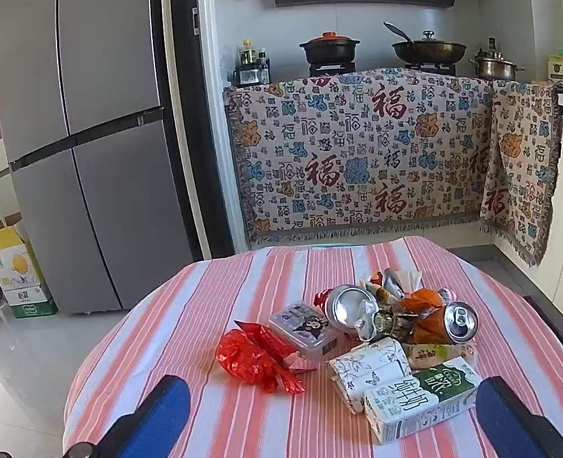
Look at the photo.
I want to know how far the spot at (501, 204) is from the camera. (Unit: inches) Roughly is fine. Answer in JSON.
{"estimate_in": 44}

How much further from the lens than the spot at (374, 397) is the spot at (479, 291) (inches)? Roughly is fine. Answer in JSON.
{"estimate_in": 7}

Who is nearer to the camera, the spot at (89, 125) or the spot at (533, 121)? Answer in JSON.
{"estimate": "spot at (533, 121)"}

Work out how far the spot at (193, 145) is from the camera's viewpoint. (Unit: inches) Roughly is fine. Answer in JSON.
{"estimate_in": 44}

Work out how far the spot at (374, 397) is from the spot at (479, 291). (Unit: inches) Roughly is fine. Answer in JSON.
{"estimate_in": 11}

